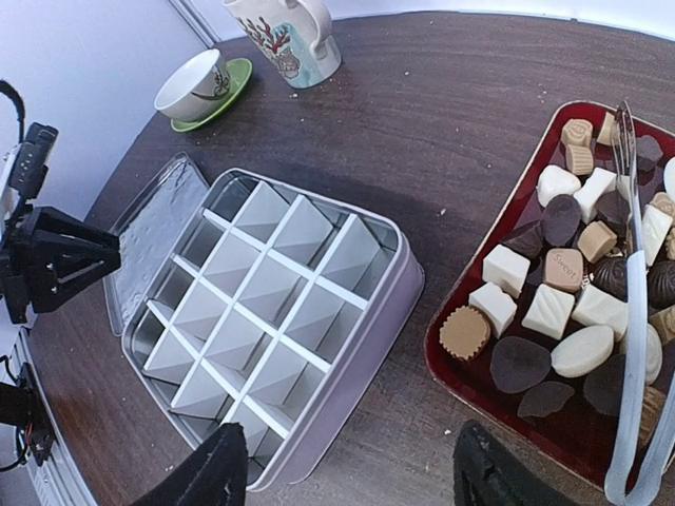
Operator: If the red tray near column 577, row 436 were slid straight up to the top edge of the photo, would it still be in the right half?
A. yes B. no
Robot: A.
Operator: Does the red tray near column 577, row 436 come after or before the image centre in a right-to-left scan?
A. after B. before
Robot: B.
